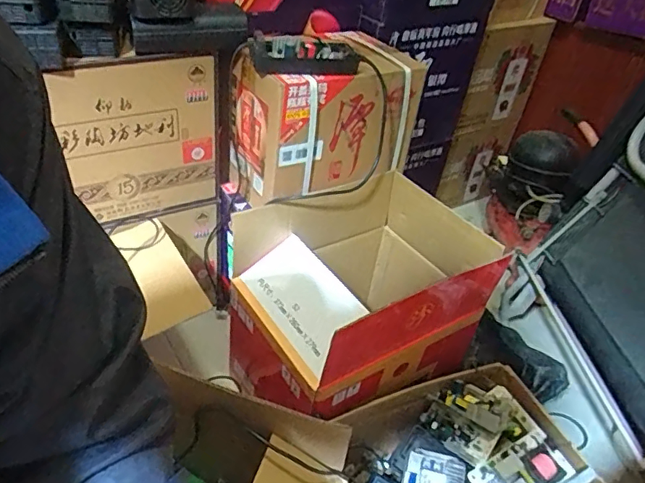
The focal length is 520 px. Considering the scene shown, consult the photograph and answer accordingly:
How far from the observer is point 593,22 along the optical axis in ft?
4.358

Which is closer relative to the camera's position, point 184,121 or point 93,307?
point 93,307

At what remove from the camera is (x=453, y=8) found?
3.578 feet

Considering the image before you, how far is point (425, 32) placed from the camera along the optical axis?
1081 mm

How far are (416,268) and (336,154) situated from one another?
0.298 metres

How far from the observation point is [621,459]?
3.548ft

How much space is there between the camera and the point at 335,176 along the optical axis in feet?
3.233

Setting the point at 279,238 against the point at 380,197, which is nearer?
the point at 279,238

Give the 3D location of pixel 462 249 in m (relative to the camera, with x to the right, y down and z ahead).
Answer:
(0.251, 0.014, 0.953)

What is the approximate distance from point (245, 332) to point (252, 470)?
0.397 metres

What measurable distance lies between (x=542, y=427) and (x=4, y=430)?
2.704 ft

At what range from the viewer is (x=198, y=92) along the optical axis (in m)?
0.895

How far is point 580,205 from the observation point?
1062 mm

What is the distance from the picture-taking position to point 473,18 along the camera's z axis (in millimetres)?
1132

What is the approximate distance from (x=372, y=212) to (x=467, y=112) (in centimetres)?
55.9

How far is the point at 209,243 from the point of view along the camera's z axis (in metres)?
1.109

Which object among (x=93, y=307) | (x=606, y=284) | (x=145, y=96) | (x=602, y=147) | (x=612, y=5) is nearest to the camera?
(x=93, y=307)

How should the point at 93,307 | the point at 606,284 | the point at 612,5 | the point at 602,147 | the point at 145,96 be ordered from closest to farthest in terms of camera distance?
the point at 93,307, the point at 145,96, the point at 606,284, the point at 602,147, the point at 612,5

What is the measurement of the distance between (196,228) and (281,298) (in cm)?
29.3

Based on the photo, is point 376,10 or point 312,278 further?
point 376,10

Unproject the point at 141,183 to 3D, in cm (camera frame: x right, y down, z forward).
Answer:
(-33.6, -10.8, 94.5)

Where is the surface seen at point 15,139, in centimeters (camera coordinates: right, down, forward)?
(-13.5, -4.5, 22.1)

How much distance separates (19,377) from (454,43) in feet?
3.683
